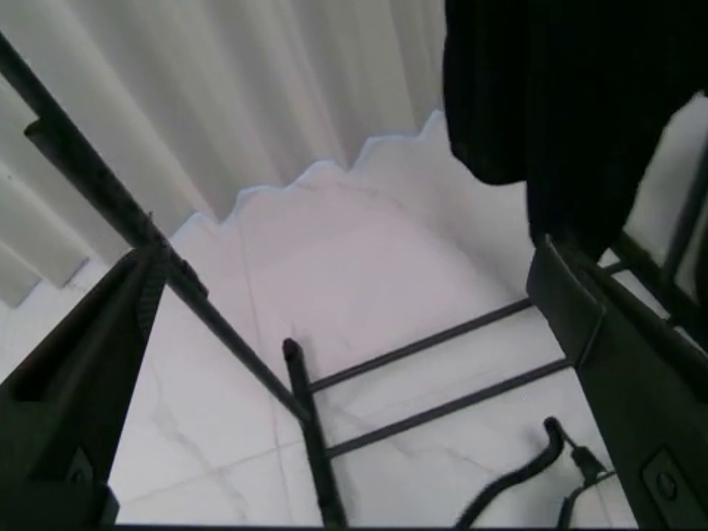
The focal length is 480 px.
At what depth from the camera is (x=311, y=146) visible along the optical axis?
140.2cm

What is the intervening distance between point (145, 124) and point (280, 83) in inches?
14.19

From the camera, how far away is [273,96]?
1256 mm

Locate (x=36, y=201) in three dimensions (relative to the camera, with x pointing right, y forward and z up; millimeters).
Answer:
(-846, 1210, 171)

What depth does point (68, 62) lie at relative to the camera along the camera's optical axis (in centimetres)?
101.0

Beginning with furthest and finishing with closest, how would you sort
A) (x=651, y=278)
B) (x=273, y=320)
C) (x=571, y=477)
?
(x=273, y=320) → (x=651, y=278) → (x=571, y=477)

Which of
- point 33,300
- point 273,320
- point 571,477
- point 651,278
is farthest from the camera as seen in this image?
point 33,300

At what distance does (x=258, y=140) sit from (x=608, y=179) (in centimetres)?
96.3

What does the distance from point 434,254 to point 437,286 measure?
0.092 m

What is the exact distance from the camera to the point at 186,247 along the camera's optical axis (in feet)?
4.489

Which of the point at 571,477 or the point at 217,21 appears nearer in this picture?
the point at 571,477

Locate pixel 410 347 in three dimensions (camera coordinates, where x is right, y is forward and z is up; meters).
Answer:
(0.114, 1.009, -0.169)

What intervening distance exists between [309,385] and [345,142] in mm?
696

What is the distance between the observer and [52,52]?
98.2 centimetres

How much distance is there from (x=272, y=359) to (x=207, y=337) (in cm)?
19.7

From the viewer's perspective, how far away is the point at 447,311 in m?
1.038

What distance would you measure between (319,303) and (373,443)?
35.7 centimetres

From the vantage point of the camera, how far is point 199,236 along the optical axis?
4.526ft

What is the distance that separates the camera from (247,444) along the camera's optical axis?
3.149ft

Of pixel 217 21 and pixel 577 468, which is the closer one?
pixel 577 468

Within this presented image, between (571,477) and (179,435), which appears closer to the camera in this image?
(571,477)

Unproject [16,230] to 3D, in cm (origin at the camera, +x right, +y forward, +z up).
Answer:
(-93.2, 125.1, 9.6)

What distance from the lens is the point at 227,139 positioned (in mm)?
1318
